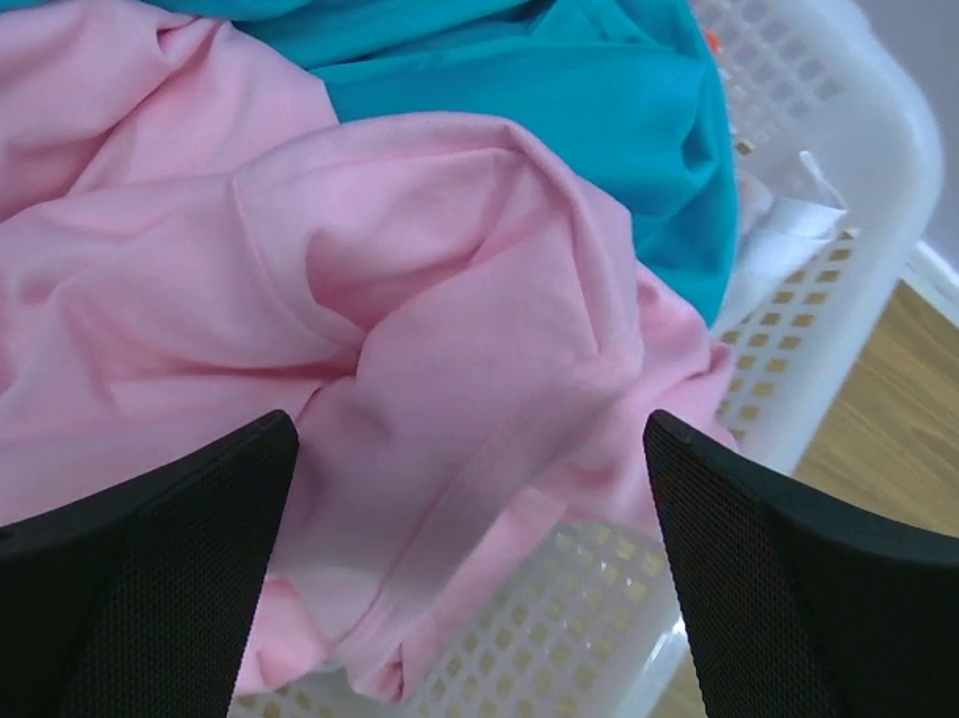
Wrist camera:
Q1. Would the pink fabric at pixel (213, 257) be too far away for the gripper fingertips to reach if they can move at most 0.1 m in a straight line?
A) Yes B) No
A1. B

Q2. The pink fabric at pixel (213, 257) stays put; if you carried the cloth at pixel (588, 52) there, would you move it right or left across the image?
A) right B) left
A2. B

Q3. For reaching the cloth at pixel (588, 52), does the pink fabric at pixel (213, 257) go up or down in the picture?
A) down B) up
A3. B

